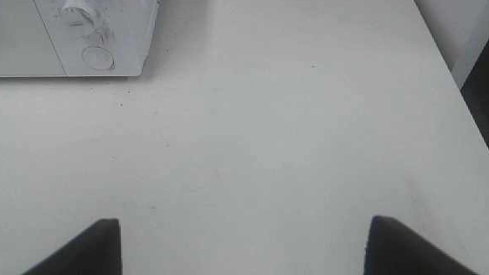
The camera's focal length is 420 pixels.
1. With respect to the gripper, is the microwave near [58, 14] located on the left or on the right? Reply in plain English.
To line up with the microwave near [58, 14], the gripper must shift left.
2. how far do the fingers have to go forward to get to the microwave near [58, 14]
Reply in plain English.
Measured along the approach axis, the fingertips are short of the microwave near [58, 14] by 0.377 m.
